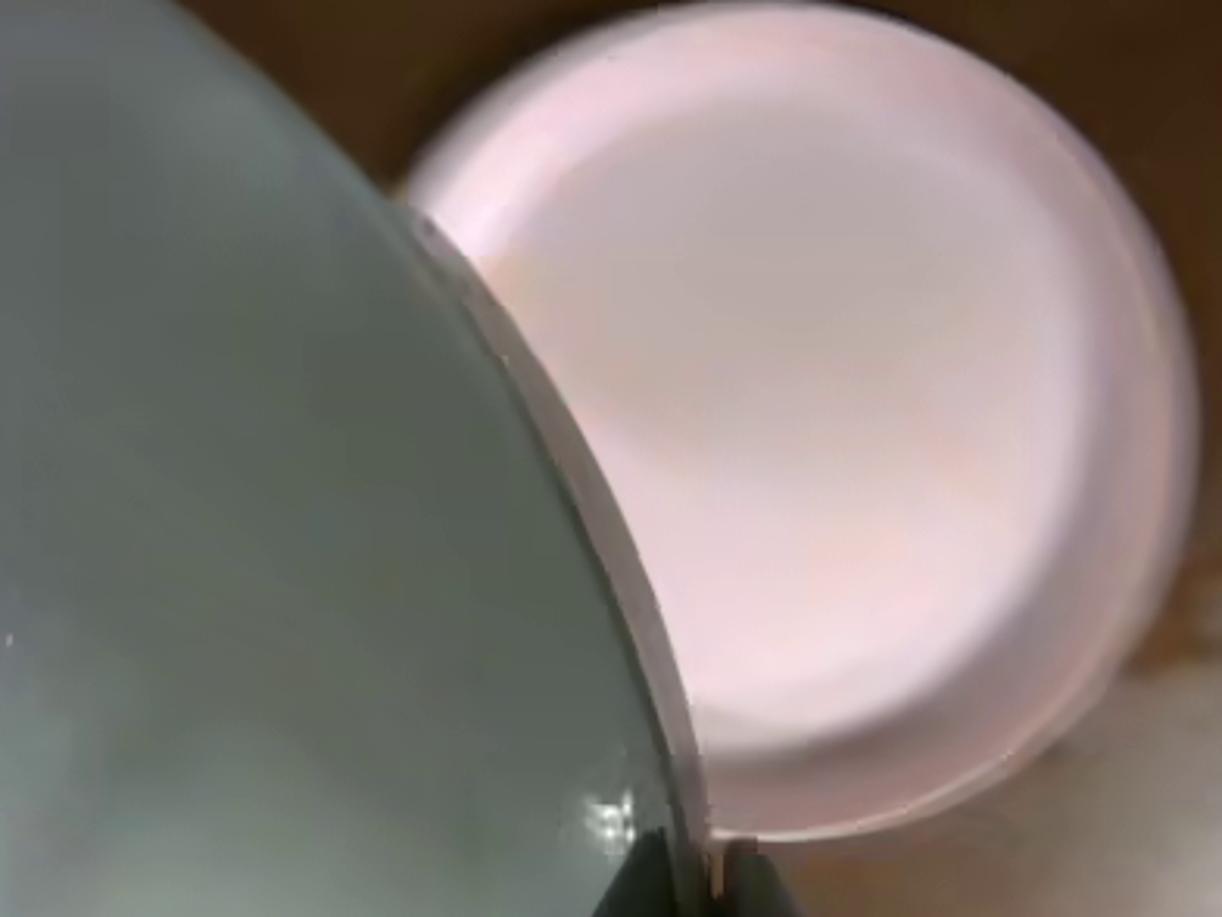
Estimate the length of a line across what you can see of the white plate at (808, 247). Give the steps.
Actual size ≈ 13.7 cm
Edge pixels: (615, 493), (1149, 235)
Size in pixels = sqrt((1149 - 615)^2 + (493 - 235)^2) = 593 px
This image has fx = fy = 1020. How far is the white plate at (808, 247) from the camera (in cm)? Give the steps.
Depth = focal length * actual size / size in pixels = 1020 * 13.7 / 593 = 23.6 cm
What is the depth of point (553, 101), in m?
0.221
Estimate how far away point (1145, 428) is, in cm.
23.0
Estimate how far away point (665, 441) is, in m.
0.251
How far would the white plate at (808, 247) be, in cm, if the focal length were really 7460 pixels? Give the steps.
Depth = focal length * actual size / size in pixels = 7460 * 13.7 / 593 = 172.3 cm
